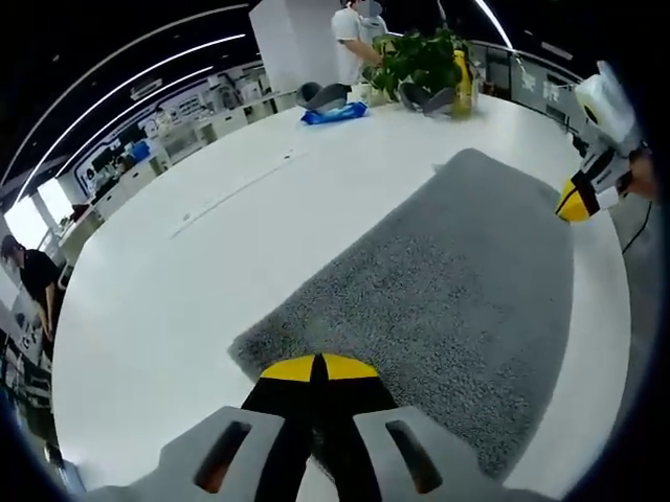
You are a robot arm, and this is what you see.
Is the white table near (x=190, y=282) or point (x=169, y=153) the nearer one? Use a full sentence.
Between the white table near (x=190, y=282) and point (x=169, y=153), the lens is nearest to the white table near (x=190, y=282).
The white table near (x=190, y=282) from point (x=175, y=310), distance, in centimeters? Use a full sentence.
distance from the white table near (x=190, y=282) to point (x=175, y=310) is roughly 3.3 centimeters
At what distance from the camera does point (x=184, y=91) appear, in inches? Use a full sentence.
From where the picture was taken, point (x=184, y=91) is about 145.4 inches away.
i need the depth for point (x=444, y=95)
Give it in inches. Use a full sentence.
Along the camera's viewing axis, point (x=444, y=95) is 15.0 inches out.
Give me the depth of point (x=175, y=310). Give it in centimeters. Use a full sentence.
The distance from the camera to point (x=175, y=310) is 17.2 centimeters.
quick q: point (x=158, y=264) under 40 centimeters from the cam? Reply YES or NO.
YES
